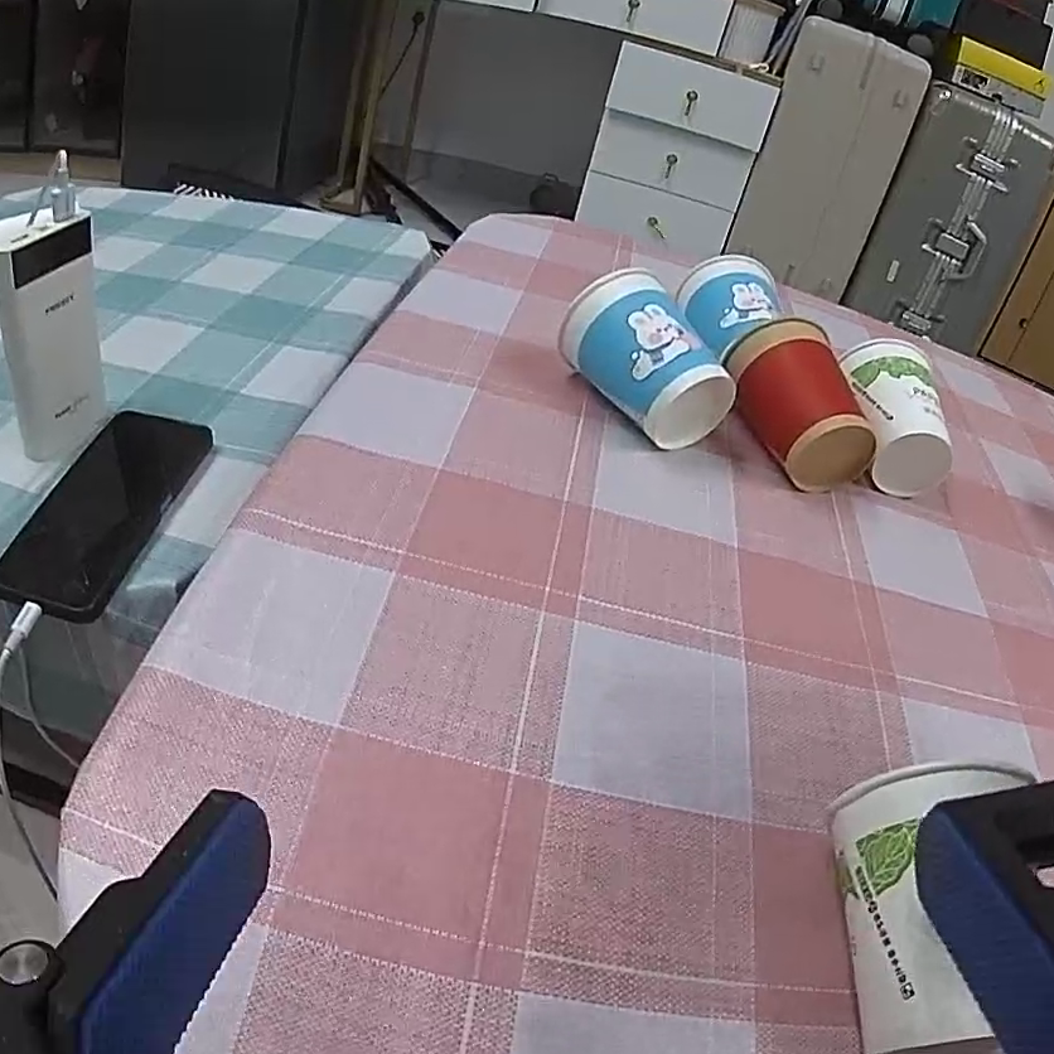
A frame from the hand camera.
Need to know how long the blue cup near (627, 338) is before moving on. 4.2 inches
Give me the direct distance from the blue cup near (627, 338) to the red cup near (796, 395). 3.9 inches
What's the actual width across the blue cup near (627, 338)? 2.4 inches
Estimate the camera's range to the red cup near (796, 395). 16.4 inches
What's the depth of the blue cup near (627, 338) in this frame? 15.9 inches
